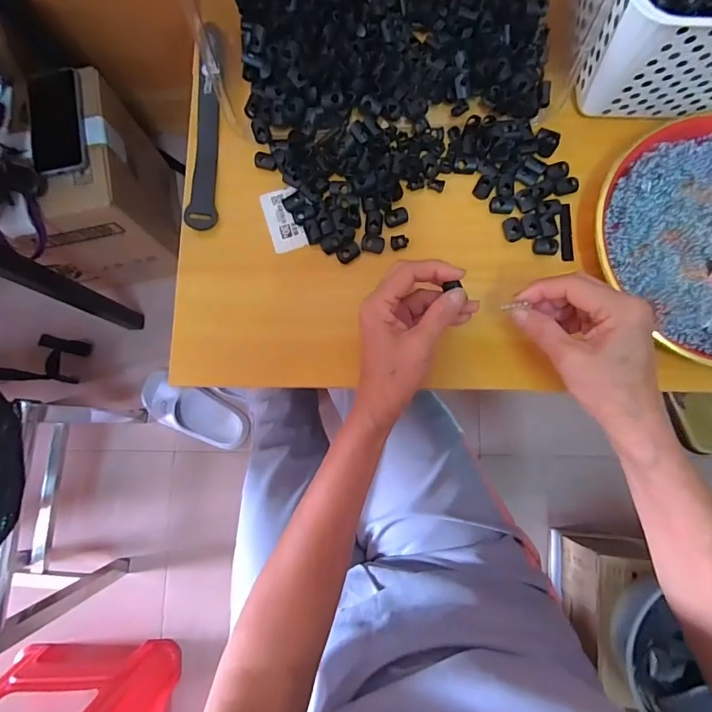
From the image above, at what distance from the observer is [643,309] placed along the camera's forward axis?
26.8cm

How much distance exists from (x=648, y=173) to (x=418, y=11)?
0.256 meters

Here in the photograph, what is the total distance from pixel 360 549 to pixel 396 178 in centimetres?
40.0

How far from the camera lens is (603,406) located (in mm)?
280

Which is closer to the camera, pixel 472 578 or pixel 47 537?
pixel 472 578

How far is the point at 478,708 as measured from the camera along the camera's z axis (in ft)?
0.822

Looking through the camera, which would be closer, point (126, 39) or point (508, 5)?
point (508, 5)

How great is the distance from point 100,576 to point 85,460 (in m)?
0.221

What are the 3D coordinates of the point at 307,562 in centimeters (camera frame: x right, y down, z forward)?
(-3.4, 14.6, 30.5)

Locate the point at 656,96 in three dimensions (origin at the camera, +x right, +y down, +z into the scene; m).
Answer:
(0.253, -0.218, 0.363)

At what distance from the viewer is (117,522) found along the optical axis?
87.6 centimetres

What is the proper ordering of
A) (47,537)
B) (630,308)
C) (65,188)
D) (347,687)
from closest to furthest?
(630,308) < (347,687) < (65,188) < (47,537)

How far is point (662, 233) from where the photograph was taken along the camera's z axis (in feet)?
1.223

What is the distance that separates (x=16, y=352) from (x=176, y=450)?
1.507 ft

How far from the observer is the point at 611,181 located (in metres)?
0.369

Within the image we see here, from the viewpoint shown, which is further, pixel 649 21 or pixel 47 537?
pixel 47 537

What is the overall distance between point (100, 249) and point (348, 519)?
0.695 m

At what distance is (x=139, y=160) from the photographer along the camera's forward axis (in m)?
0.739

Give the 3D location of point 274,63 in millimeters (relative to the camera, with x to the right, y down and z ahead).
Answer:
(-71, -254, 376)

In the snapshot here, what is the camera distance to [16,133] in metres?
0.660

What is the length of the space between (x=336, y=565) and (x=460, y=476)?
0.644 feet

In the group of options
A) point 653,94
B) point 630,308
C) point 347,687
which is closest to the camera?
point 630,308

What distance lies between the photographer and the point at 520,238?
38.4cm
